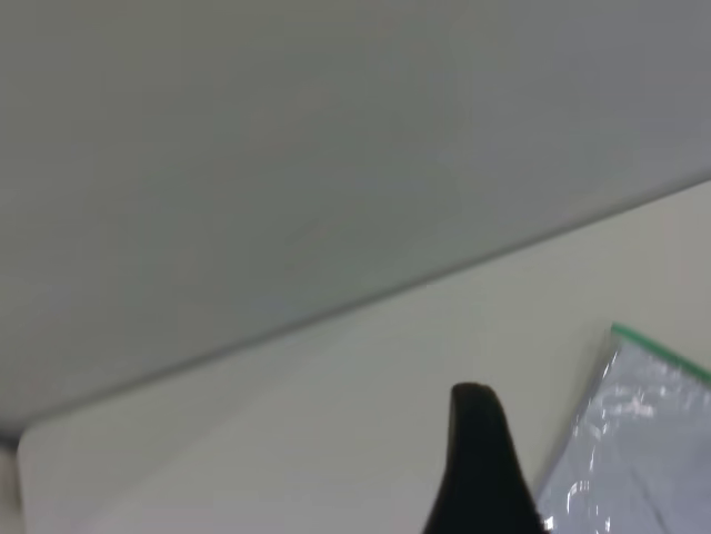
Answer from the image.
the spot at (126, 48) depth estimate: 39.0 cm
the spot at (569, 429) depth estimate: 69.4 cm
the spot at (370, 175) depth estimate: 58.1 cm
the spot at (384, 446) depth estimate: 70.9 cm
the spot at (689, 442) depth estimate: 67.6 cm
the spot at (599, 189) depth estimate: 75.0 cm
